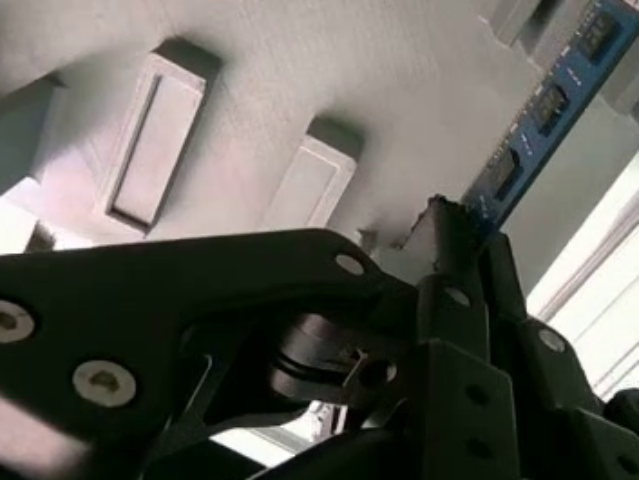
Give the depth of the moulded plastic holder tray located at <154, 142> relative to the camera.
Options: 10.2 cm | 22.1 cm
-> 22.1 cm
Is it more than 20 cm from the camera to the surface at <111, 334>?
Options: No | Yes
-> No
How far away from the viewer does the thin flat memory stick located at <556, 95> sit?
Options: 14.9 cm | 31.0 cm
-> 14.9 cm
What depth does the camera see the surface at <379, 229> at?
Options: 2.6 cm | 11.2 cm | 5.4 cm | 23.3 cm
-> 23.3 cm
